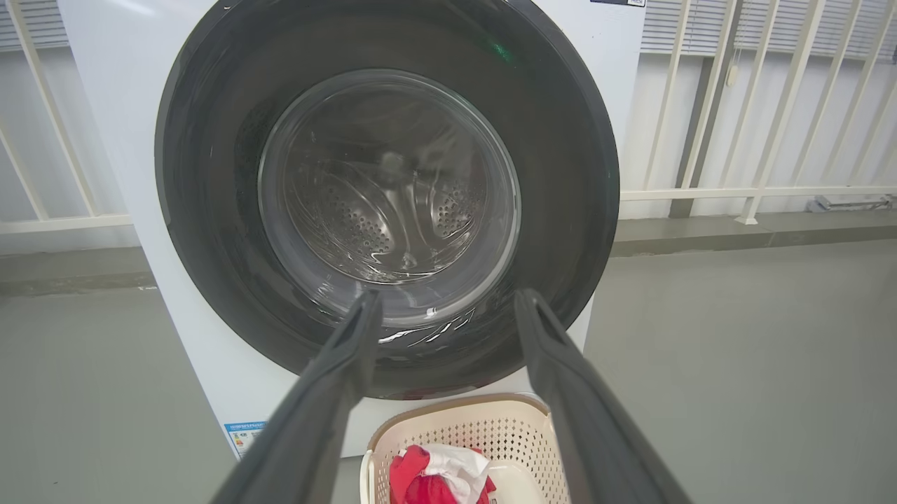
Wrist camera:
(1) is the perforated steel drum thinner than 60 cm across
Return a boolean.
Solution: True
